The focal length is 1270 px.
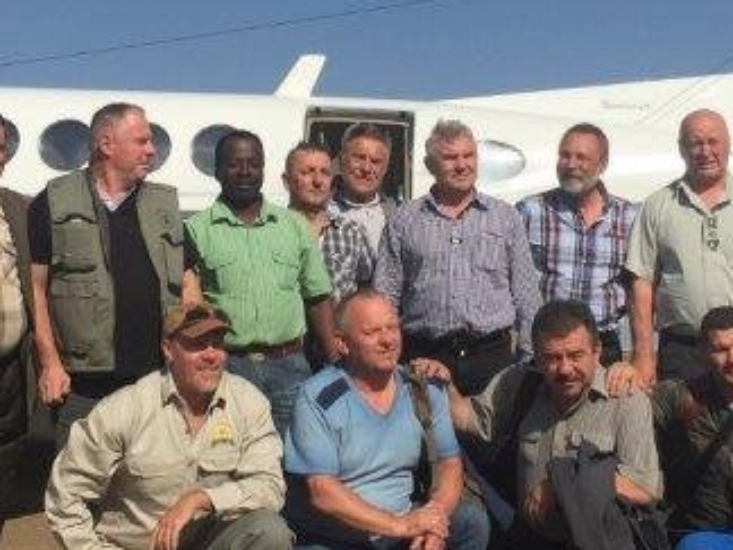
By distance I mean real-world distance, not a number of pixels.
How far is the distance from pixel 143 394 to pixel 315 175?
1.55 metres

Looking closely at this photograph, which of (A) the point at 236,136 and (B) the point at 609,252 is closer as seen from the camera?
(A) the point at 236,136

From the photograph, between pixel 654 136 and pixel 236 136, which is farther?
pixel 654 136

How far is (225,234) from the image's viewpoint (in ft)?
16.6

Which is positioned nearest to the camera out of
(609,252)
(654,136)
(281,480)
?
(281,480)

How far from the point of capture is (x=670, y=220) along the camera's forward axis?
575cm

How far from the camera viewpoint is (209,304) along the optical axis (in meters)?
5.07

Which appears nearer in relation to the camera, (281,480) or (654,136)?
(281,480)

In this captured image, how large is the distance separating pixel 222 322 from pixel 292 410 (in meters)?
0.73

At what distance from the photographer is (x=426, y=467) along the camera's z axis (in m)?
4.94

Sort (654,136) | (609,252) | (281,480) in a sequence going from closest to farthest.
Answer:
(281,480), (609,252), (654,136)

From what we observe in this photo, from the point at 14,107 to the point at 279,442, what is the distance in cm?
579

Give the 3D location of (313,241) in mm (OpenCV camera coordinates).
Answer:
(-222, -142, 5220)

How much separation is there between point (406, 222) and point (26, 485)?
4420 millimetres

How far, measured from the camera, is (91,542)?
4331 millimetres

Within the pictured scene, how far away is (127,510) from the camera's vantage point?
14.6ft

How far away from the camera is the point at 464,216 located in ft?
18.2

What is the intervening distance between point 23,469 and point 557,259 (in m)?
4.70

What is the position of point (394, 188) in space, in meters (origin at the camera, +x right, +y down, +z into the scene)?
(0.21, -0.66, 9.69)

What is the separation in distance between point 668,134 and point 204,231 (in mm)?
7027

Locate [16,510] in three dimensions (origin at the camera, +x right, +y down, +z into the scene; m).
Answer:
(-2.22, 1.49, 8.04)

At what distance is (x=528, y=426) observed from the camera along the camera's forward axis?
4.98 m

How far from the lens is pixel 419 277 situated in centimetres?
554
